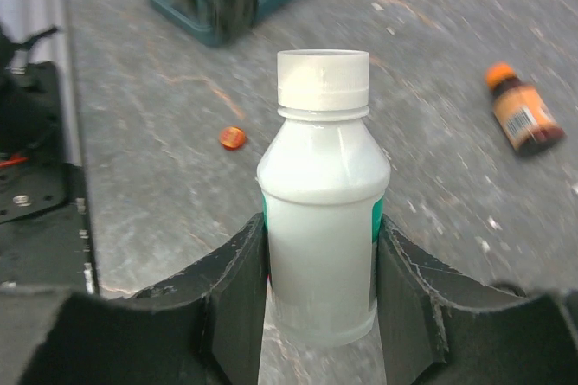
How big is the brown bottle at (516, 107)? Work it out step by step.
Actual size ≈ 10.4 cm
Opposite edges: (489, 67), (545, 149)
Apparent size = √((545 - 489)² + (149 - 67)²) = 99 px
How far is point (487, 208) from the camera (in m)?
0.35
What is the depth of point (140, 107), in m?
0.41
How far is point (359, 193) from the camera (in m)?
0.11
